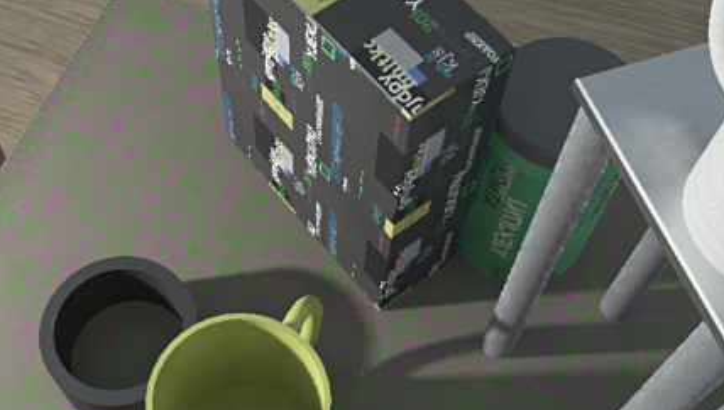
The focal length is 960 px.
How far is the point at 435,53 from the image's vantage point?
17.50 inches

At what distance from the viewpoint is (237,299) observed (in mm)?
614

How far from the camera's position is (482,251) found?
0.60 metres

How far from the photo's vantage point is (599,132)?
377mm

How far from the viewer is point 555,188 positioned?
0.43 metres

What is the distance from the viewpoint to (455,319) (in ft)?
2.02

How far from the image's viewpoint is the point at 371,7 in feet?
1.50

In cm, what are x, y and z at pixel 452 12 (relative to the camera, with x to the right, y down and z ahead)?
(4.1, -8.9, 45.7)

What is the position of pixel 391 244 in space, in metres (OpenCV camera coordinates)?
(0.016, 0.022, 0.535)

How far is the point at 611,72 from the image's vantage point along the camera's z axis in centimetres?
38.5

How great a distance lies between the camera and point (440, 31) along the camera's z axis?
0.45 m
